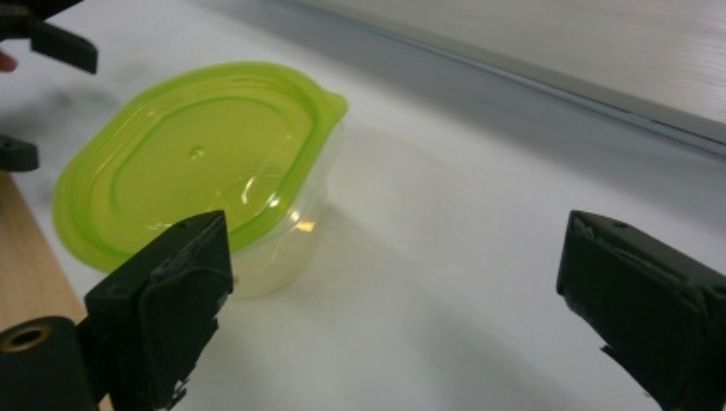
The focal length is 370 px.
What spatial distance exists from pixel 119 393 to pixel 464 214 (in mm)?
147

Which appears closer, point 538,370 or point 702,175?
point 538,370

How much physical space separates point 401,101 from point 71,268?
8.19 inches

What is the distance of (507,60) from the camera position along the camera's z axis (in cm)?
21.2

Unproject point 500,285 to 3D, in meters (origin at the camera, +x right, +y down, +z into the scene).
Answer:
(0.057, 0.032, 0.152)

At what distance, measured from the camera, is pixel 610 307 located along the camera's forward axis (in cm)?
7.7

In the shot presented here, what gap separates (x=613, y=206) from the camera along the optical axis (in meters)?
0.163

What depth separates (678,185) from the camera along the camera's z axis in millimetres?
163

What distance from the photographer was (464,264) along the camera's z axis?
0.160m

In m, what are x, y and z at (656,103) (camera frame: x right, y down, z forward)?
(0.139, -0.048, 0.173)

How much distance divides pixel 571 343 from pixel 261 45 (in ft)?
0.936

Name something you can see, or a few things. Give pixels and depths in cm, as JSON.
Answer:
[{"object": "tub", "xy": [192, 168], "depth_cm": 15.0}]

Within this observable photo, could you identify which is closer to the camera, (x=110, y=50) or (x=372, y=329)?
(x=372, y=329)

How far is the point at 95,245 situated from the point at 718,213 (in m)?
0.242

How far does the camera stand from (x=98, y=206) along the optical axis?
14.1 cm

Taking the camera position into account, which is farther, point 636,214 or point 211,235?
point 636,214

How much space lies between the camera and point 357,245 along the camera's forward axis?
0.175 meters

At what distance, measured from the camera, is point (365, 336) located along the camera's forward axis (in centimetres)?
15.0
